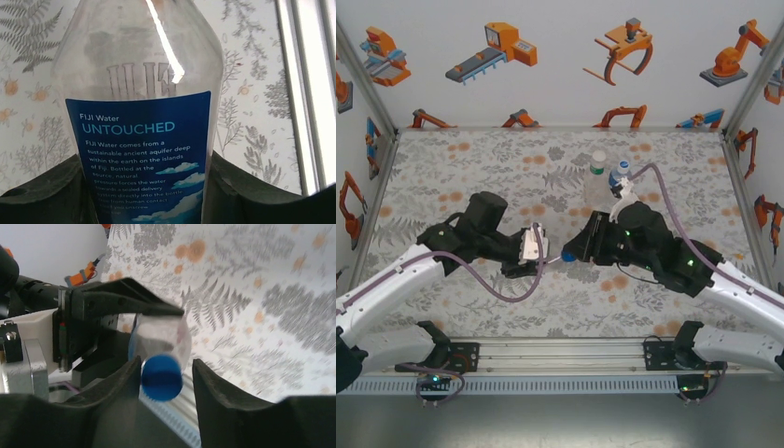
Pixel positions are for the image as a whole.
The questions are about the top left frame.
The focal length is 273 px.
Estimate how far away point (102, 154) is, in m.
0.082
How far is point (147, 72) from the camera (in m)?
0.073
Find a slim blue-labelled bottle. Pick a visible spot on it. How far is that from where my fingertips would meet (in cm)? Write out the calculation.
Where the fingertips would meet: pixel (149, 142), depth ≈ 14.9 cm
Slim blue-labelled bottle: pixel (143, 79), depth ≈ 7.3 cm
Ahead = object depth − fingertip depth = 7.3 − 14.9 = -7.6 cm
Right of the fingertips ≈ -0.2 cm
Down from the fingertips ≈ -2.6 cm
Total distance = √(ahead² + right² + down²) = √((-7.6)² + (-0.2)² + (-2.6)²) = 8.0 cm
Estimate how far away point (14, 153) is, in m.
0.342
